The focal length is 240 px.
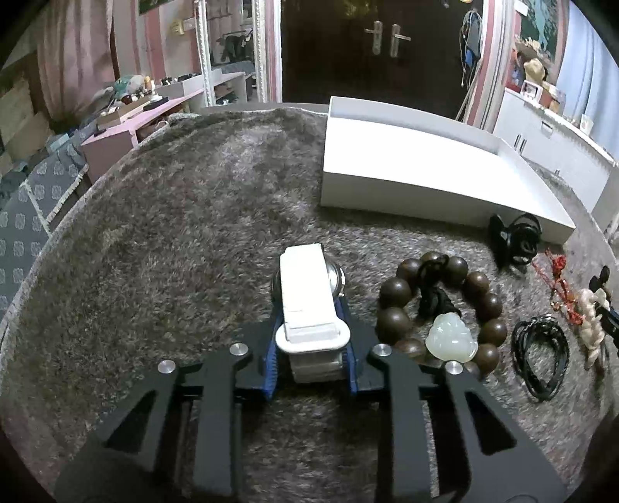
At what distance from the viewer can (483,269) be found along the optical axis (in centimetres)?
15.6

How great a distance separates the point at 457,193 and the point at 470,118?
74.01 inches

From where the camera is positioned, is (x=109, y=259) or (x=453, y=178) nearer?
(x=109, y=259)

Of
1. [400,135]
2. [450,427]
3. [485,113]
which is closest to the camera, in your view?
[450,427]

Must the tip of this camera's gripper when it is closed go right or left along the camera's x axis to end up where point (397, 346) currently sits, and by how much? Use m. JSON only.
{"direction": "right", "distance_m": 0.045}

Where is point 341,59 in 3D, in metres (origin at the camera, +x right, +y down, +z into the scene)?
(0.230, -1.319, 1.296)

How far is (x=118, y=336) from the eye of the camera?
10.9 centimetres

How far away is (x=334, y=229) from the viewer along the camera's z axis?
17.7 centimetres

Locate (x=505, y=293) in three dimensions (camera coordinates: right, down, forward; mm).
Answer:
(155, 37, 140)

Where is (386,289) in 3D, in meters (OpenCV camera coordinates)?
(0.044, 0.025, 0.131)

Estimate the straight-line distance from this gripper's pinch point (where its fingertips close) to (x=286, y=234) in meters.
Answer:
0.06

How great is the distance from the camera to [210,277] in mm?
144

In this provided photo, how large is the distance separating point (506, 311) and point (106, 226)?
357 millimetres

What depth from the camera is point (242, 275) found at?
147 mm

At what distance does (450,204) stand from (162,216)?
0.24 meters

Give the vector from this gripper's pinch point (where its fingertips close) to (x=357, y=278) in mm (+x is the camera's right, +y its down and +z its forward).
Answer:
(31, -15, 19)

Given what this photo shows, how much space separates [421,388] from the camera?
6.3 cm

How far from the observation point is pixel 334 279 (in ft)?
0.38

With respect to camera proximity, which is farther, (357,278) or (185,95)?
(185,95)

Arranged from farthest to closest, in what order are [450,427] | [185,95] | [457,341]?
[185,95] > [457,341] > [450,427]

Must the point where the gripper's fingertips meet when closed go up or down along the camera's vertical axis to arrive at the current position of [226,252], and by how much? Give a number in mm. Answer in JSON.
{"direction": "up", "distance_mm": 31}

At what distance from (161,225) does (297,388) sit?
0.16 metres

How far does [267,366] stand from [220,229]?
0.13 meters

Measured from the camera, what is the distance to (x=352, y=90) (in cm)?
147.1

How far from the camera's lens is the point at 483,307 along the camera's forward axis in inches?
4.91

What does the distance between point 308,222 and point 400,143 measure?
0.20 m

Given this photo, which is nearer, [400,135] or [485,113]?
[400,135]
